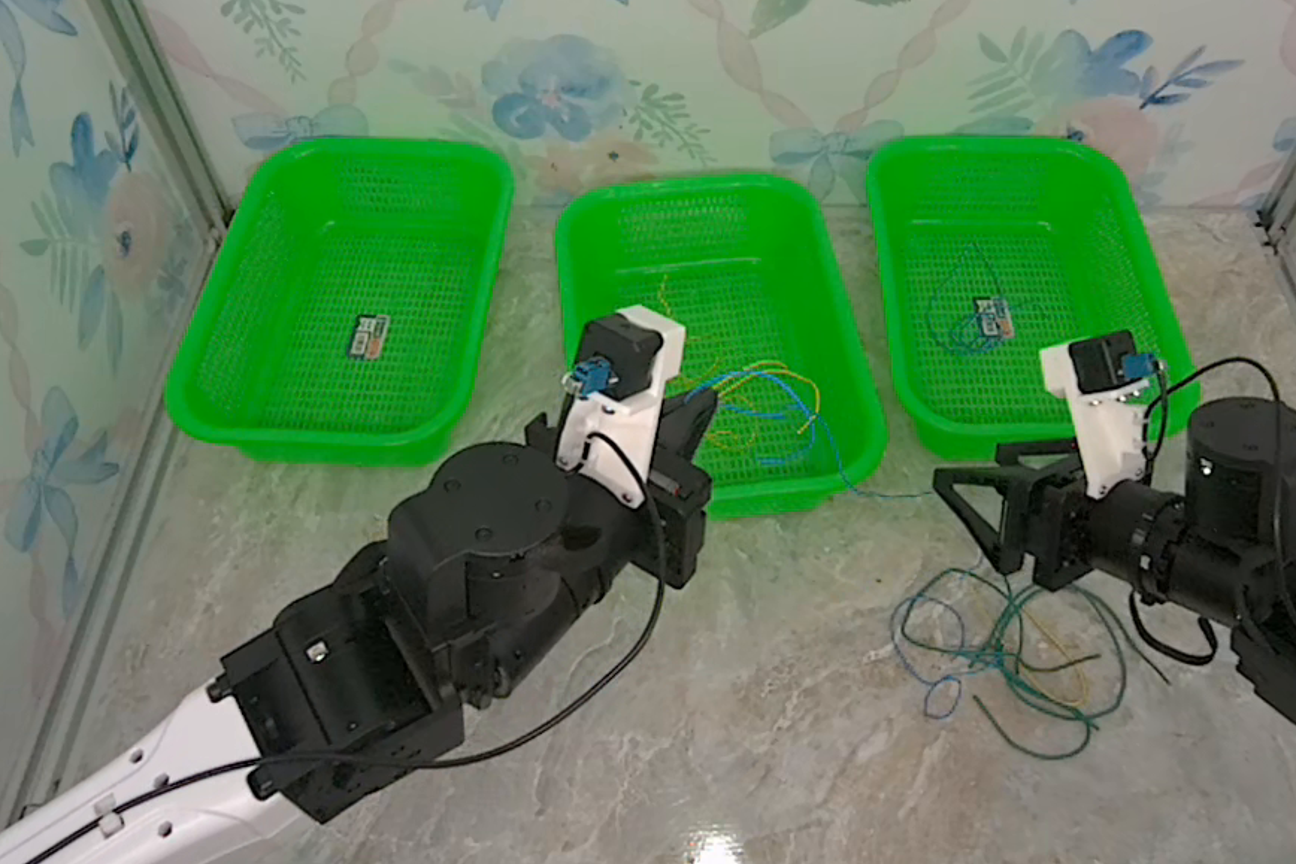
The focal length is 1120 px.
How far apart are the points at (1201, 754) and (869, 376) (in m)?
0.393
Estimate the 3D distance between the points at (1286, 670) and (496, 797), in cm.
56.9
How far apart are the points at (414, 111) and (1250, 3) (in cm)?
82.9
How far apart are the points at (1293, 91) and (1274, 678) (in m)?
0.811
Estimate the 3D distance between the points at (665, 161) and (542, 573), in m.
0.818
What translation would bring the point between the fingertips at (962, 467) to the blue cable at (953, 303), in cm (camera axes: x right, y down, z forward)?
9.5, -11.8, 41.7
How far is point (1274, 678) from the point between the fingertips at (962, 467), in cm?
23.6
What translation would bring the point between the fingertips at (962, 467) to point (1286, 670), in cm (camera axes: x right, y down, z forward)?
10.3, 7.1, -20.6
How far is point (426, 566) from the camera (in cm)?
43.2
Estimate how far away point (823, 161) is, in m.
1.227
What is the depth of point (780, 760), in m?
0.865
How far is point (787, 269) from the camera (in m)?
1.170
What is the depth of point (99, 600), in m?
0.984
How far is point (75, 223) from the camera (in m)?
1.010
